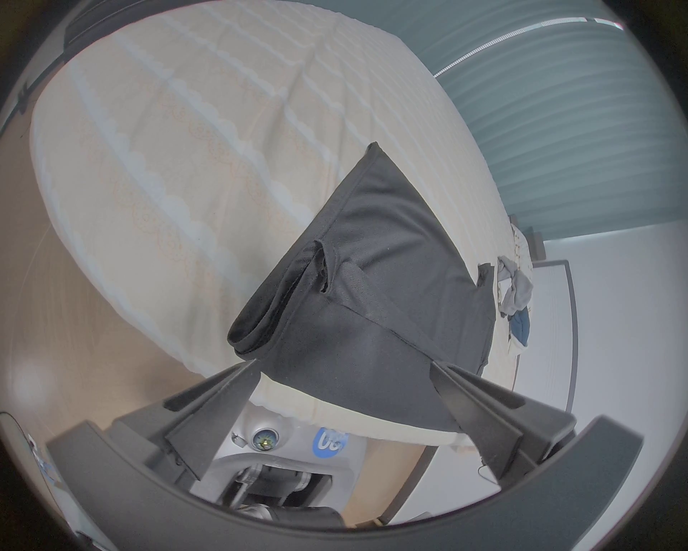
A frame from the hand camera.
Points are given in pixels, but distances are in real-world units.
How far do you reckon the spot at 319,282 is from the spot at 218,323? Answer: 3.3 in.
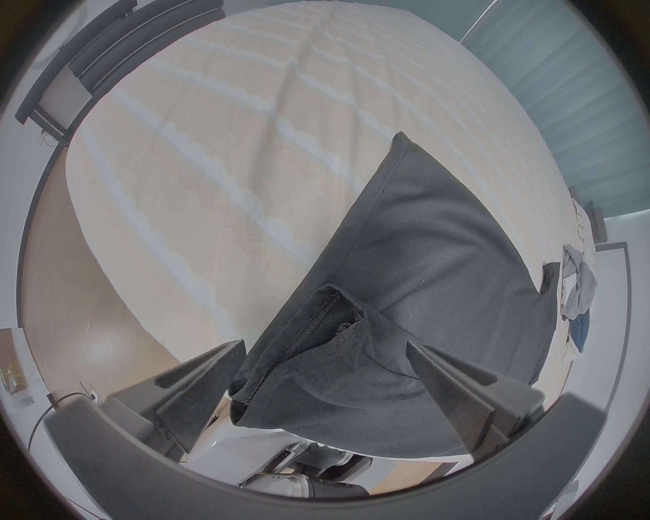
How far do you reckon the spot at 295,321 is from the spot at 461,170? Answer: 10.0 in.
